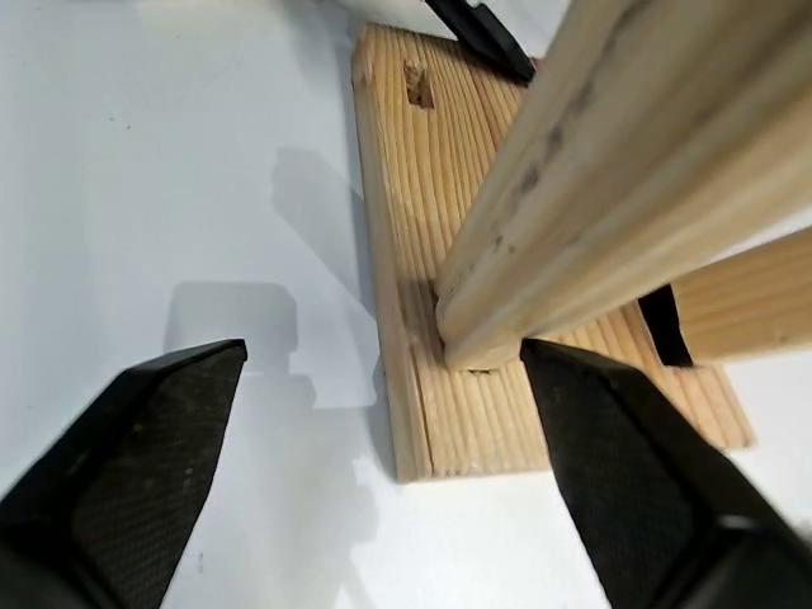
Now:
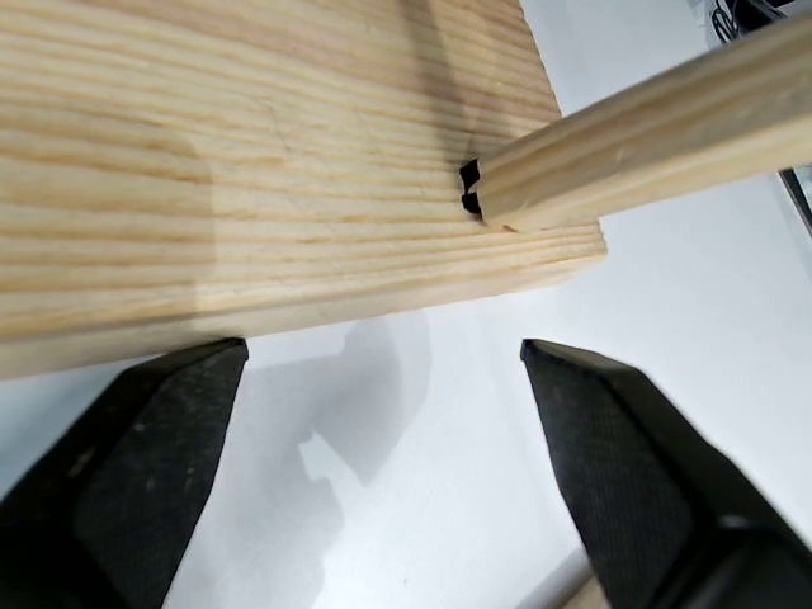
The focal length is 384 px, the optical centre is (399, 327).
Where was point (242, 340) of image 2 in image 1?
on the gripper
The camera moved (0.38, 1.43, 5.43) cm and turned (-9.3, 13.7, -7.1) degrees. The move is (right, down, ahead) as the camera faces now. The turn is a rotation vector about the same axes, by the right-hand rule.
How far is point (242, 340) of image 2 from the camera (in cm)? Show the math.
In image 1: it moves with the camera, so can't triangulate
Depth by eye ≈ 9.8 cm
